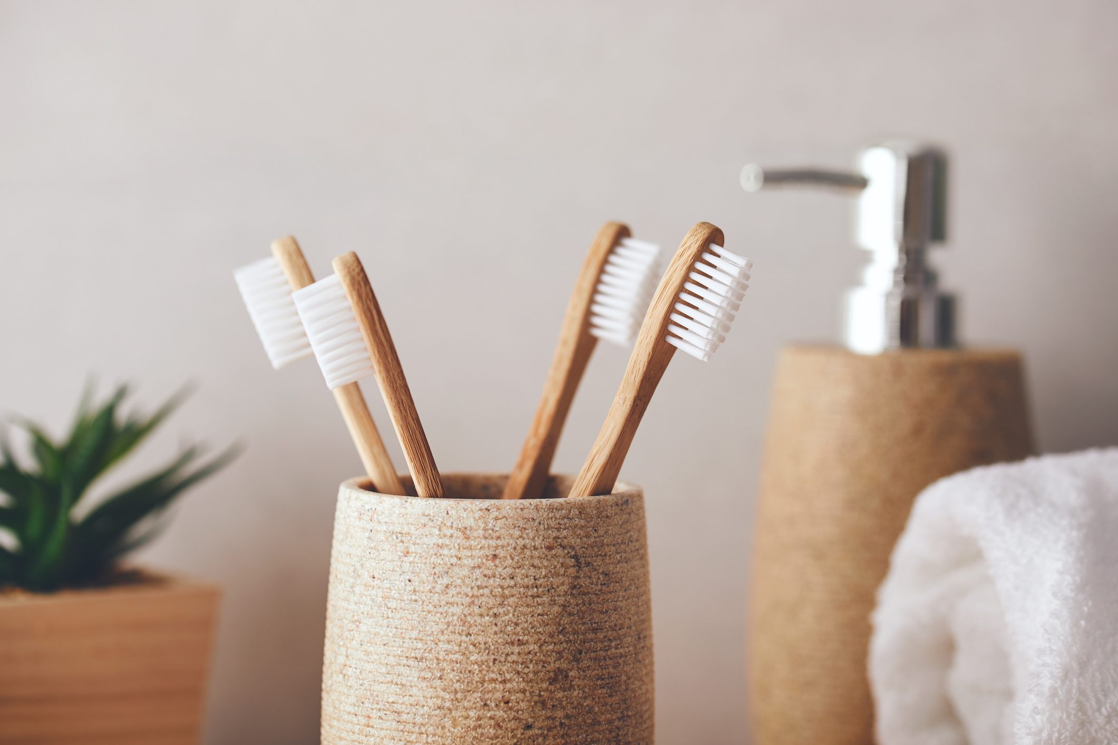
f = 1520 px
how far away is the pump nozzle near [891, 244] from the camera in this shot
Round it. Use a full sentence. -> The camera is separated from the pump nozzle near [891, 244] by 47 centimeters.
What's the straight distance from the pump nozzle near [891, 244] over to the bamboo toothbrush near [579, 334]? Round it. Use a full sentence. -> Going straight from the pump nozzle near [891, 244] to the bamboo toothbrush near [579, 334] covers 14 centimeters.
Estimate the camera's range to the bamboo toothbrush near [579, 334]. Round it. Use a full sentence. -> The photo places the bamboo toothbrush near [579, 334] at a depth of 37 centimeters.
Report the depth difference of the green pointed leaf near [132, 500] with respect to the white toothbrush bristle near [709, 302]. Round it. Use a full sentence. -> Subtracting the depth of the white toothbrush bristle near [709, 302] from that of the green pointed leaf near [132, 500] gives 10 centimeters.
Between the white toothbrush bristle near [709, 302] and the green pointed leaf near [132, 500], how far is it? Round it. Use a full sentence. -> Going straight from the green pointed leaf near [132, 500] to the white toothbrush bristle near [709, 302] covers 20 centimeters.
